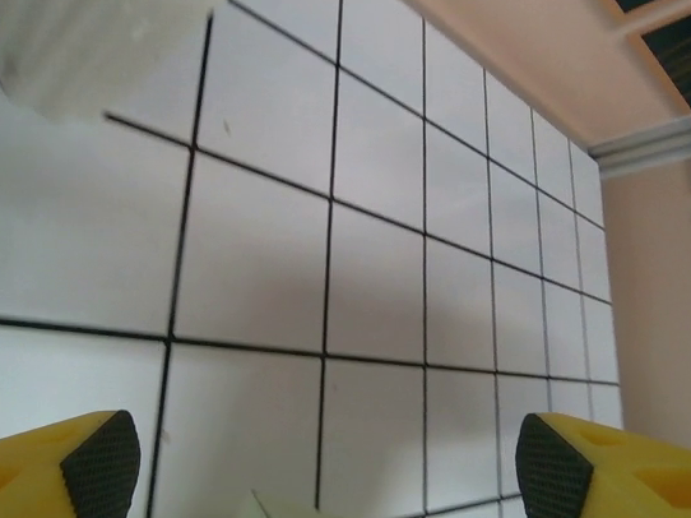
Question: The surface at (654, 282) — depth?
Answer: Approximately 26.8 in.

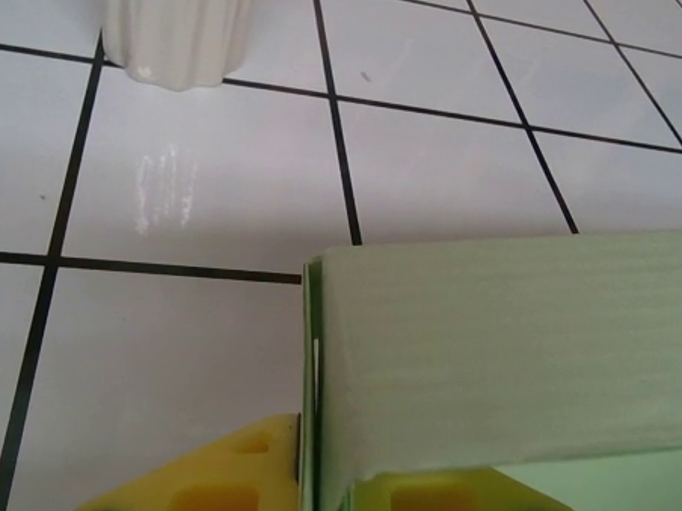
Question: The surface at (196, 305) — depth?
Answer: Approximately 7.2 in.

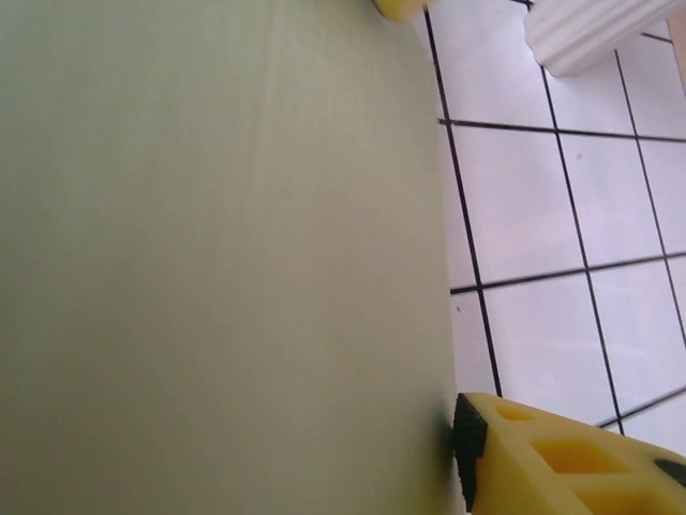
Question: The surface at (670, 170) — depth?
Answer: Approximately 14.1 in.

